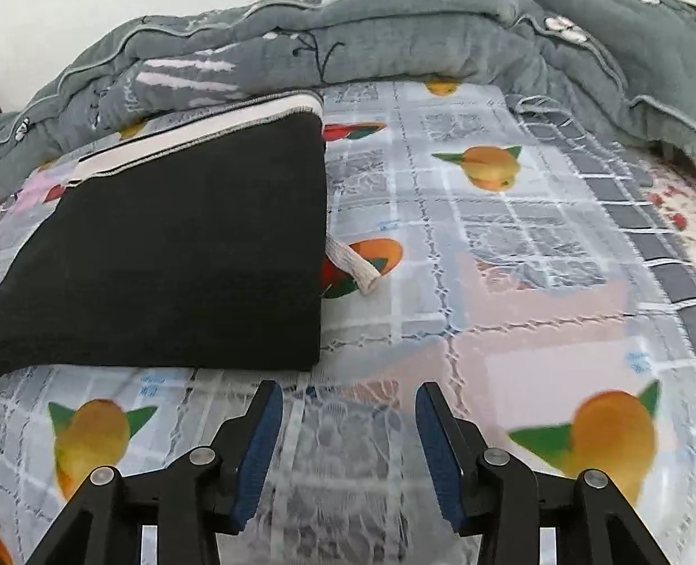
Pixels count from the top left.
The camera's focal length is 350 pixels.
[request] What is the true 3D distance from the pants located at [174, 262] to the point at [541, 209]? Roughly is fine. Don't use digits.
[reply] twenty-four centimetres
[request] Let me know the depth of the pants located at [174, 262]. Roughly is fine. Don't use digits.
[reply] seventeen centimetres
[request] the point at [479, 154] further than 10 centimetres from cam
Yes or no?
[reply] yes
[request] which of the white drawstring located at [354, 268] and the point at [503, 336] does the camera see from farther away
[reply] the white drawstring located at [354, 268]
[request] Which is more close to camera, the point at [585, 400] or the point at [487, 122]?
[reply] the point at [585, 400]
